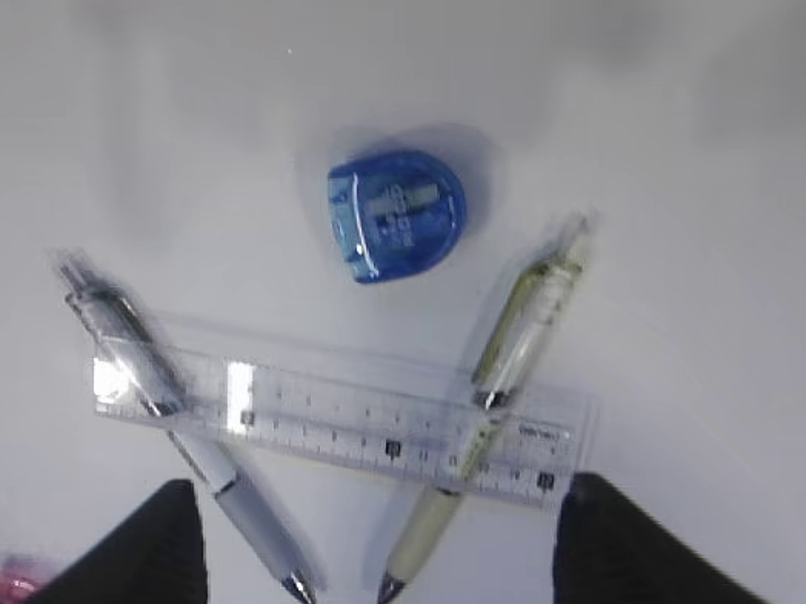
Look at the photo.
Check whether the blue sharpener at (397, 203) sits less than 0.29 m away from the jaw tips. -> Yes.
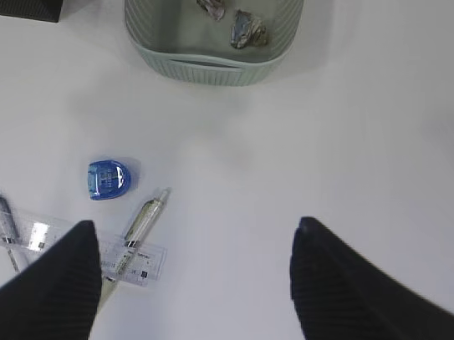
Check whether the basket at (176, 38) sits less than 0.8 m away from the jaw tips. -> Yes.
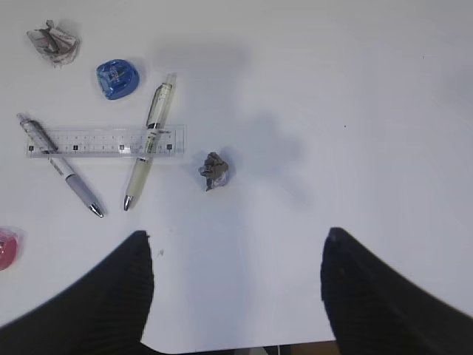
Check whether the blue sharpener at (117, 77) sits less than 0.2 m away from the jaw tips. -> No.
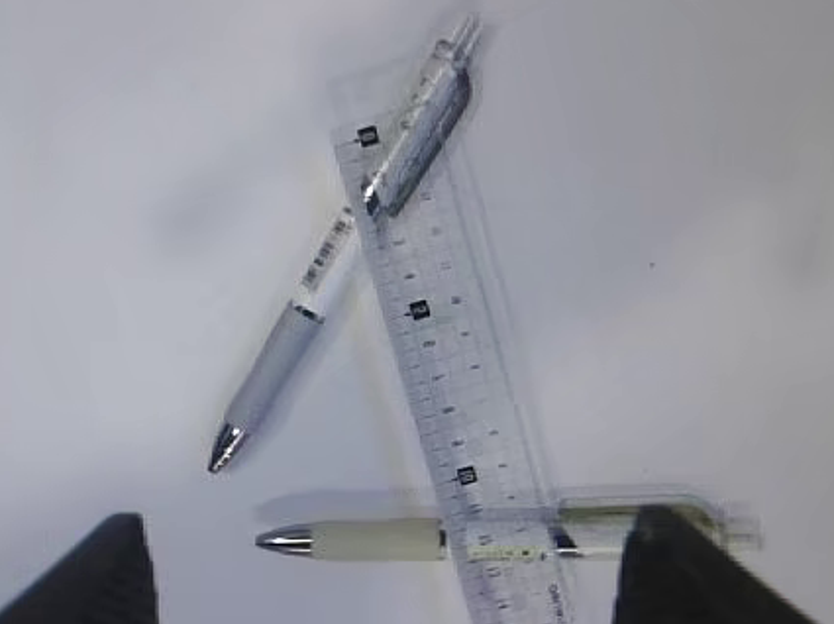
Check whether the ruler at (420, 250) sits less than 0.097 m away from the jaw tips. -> No.
